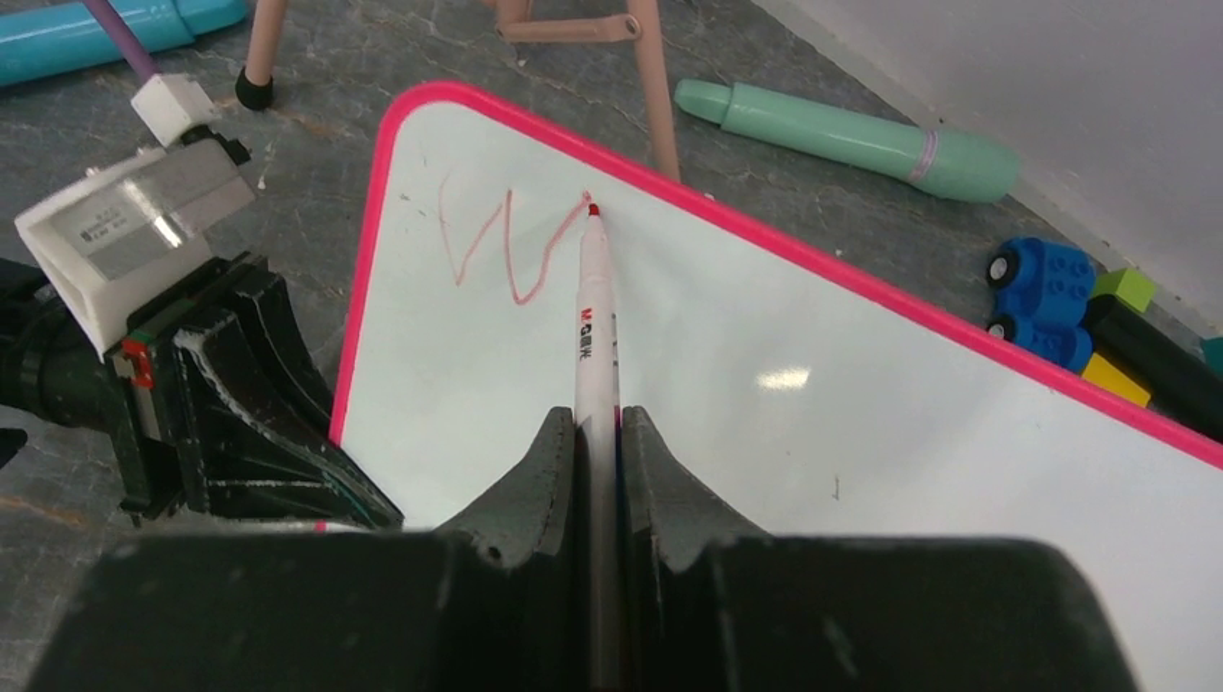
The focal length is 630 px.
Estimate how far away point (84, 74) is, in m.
0.387
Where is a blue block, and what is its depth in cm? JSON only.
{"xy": [1046, 294], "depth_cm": 40.5}
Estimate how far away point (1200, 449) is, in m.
0.184
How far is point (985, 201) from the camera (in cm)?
42.8
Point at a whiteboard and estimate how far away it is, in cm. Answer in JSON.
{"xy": [864, 421], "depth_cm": 20.5}
